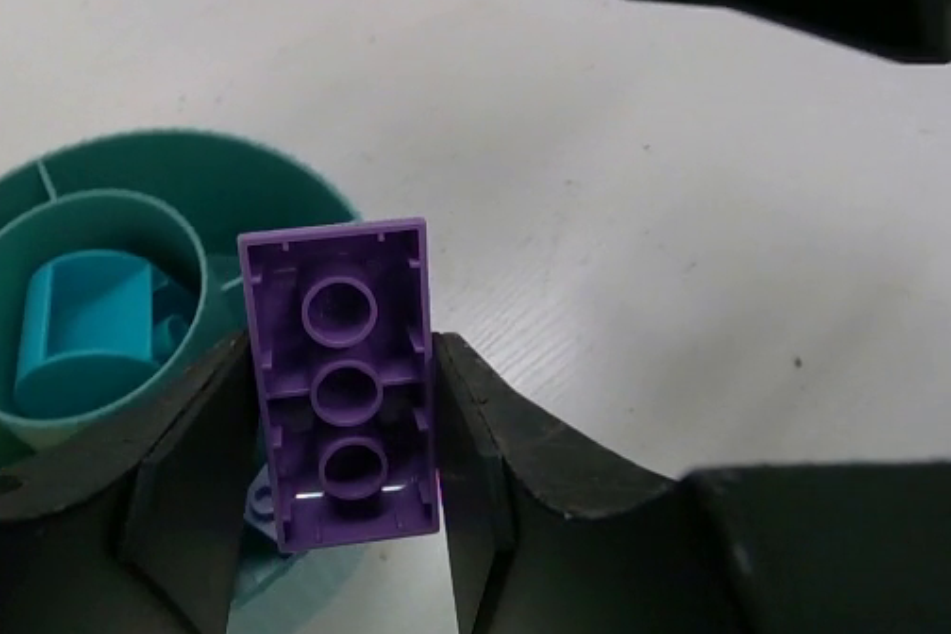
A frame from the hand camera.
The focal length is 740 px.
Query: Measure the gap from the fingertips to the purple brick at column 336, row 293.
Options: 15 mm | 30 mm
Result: 15 mm
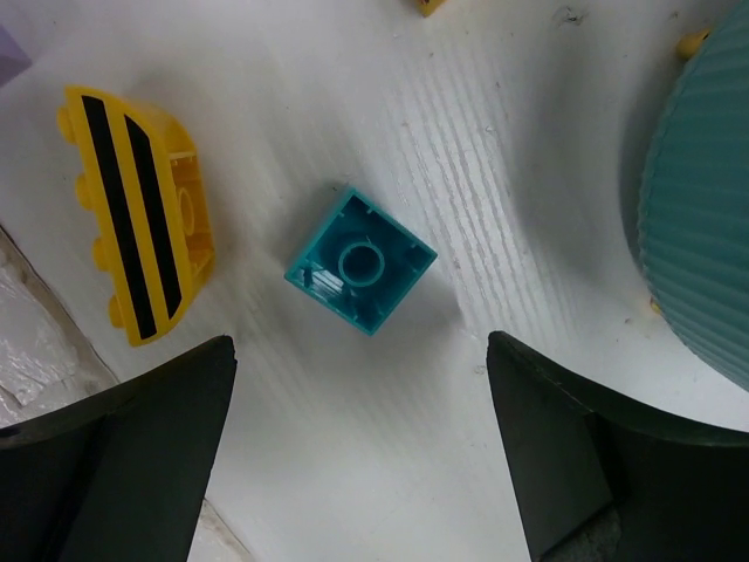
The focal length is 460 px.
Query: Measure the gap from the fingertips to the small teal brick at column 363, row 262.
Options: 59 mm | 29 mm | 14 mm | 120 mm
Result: 29 mm
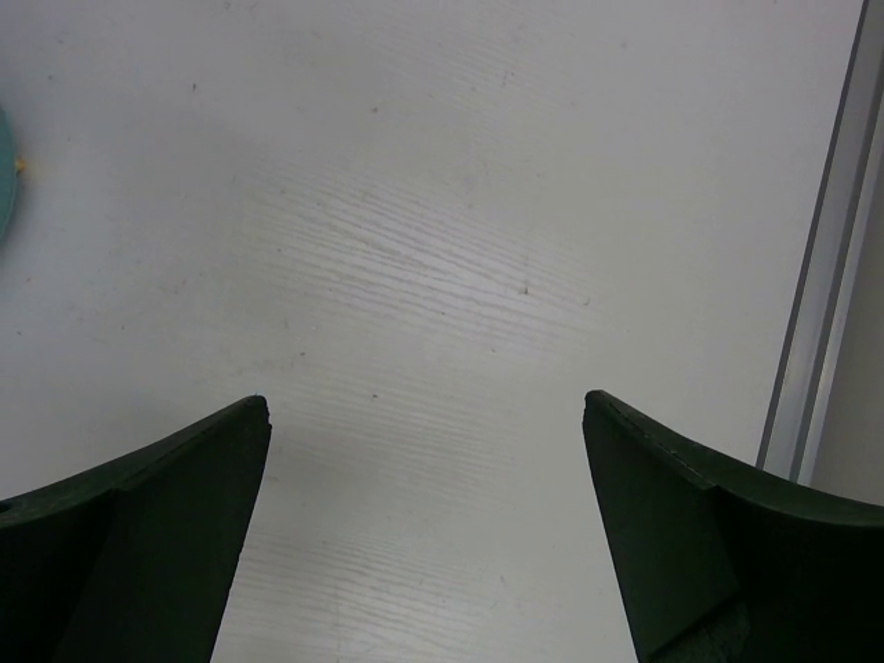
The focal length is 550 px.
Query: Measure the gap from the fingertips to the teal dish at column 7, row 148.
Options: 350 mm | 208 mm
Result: 208 mm
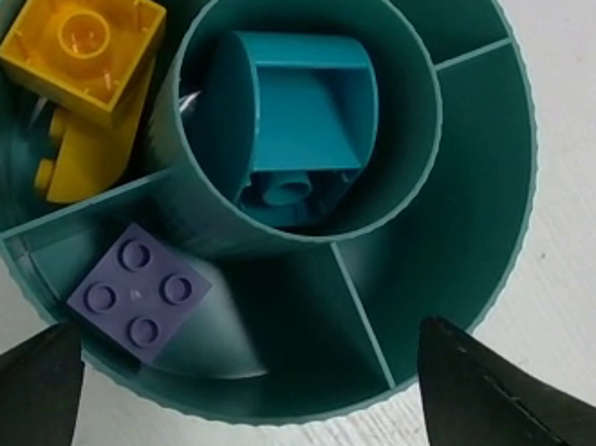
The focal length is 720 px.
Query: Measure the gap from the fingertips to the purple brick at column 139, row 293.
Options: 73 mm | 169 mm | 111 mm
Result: 73 mm
